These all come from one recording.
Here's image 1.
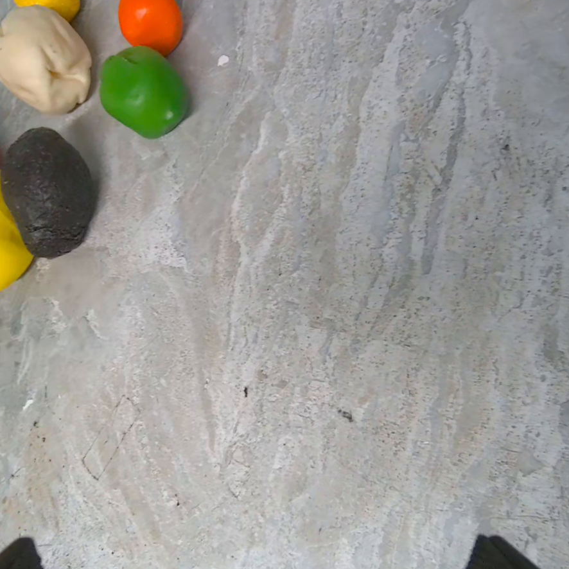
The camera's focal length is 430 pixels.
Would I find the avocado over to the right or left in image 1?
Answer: left
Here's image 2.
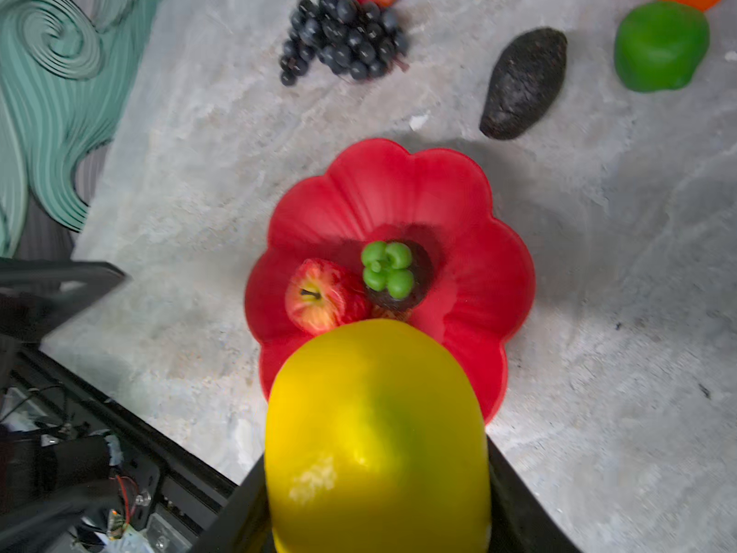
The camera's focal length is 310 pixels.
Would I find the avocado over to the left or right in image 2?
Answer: right
